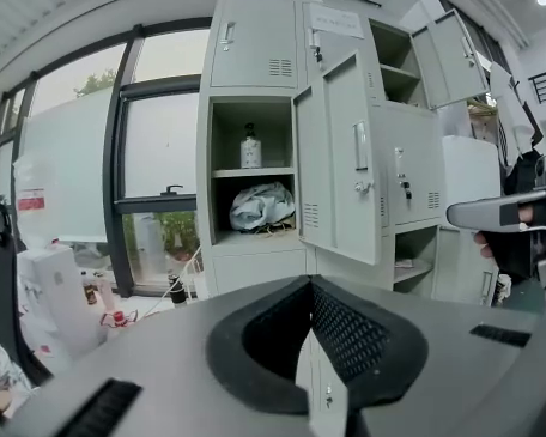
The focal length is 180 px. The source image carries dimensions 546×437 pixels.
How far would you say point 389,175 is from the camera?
1.670ft

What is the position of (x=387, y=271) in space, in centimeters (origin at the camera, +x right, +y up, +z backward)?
(39.1, -20.0, -55.8)

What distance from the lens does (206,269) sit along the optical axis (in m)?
0.513

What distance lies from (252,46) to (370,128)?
48.9 centimetres

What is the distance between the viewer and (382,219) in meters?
0.529

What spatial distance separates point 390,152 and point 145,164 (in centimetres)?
147.6

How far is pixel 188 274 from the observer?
1155 millimetres

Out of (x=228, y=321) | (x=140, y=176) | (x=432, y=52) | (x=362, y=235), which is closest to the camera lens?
(x=228, y=321)

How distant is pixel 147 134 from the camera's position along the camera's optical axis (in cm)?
112.2

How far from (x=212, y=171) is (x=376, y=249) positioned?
471mm

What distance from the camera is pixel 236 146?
0.711 m

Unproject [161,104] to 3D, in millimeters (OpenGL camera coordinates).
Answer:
(-849, 777, -1087)

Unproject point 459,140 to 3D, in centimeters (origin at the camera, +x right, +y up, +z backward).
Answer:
(74.4, 29.1, -45.0)

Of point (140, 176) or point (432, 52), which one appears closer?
point (432, 52)

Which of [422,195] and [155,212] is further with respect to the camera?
[155,212]

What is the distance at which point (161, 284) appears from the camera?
1.338 m

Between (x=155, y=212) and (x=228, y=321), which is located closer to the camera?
(x=228, y=321)

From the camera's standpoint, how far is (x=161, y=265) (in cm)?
136.3

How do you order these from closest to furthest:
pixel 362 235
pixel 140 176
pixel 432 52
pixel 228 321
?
pixel 228 321
pixel 362 235
pixel 432 52
pixel 140 176

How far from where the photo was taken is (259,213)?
2.000 feet

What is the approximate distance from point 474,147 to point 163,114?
186.4 cm

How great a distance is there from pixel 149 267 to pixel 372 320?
1699 millimetres

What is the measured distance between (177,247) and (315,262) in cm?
116.1
